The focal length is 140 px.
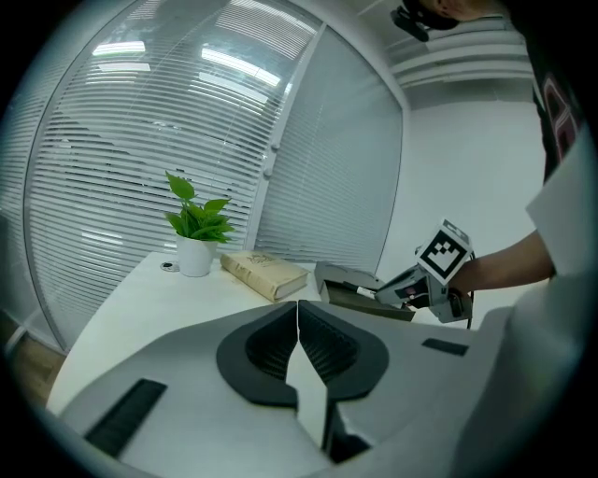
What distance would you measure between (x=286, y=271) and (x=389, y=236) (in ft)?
3.620

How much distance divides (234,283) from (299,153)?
541mm

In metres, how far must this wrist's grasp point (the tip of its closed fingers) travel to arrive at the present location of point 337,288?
0.311

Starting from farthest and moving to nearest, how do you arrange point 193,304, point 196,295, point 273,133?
point 273,133, point 196,295, point 193,304

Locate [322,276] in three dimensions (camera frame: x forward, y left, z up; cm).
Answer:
(39.4, -6.9, -11.6)

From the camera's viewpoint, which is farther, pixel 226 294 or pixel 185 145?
pixel 185 145

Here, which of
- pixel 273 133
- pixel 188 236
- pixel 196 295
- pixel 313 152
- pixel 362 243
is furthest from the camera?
pixel 362 243

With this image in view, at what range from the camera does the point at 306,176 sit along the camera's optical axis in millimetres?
582

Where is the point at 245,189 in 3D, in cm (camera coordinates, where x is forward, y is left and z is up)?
(46.0, 18.6, 16.3)

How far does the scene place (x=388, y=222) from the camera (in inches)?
42.74

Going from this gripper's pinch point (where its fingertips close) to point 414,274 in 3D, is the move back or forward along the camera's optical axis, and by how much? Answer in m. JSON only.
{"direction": "forward", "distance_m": 0.094}

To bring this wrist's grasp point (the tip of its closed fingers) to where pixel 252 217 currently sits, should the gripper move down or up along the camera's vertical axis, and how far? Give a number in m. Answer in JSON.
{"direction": "up", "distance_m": 0.123}

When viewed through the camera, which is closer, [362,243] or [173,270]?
[173,270]

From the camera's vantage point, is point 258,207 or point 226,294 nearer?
point 226,294

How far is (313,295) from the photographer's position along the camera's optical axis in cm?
36.3

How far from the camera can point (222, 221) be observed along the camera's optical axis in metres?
0.339

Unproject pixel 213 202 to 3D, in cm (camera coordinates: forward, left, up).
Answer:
(33.2, 22.4, 9.1)

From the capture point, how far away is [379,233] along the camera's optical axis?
3.391ft

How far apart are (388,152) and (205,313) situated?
1.387 metres

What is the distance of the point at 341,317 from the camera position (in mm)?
78

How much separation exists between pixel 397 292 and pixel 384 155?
109.5 centimetres

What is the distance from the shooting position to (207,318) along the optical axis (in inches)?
7.32

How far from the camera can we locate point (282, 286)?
29.9 cm

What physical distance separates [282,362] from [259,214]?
1.511 ft

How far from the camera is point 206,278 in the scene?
0.301 meters

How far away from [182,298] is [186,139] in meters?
0.453

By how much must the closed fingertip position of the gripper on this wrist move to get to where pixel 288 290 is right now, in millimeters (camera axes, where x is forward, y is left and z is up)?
(215, 33, -77)
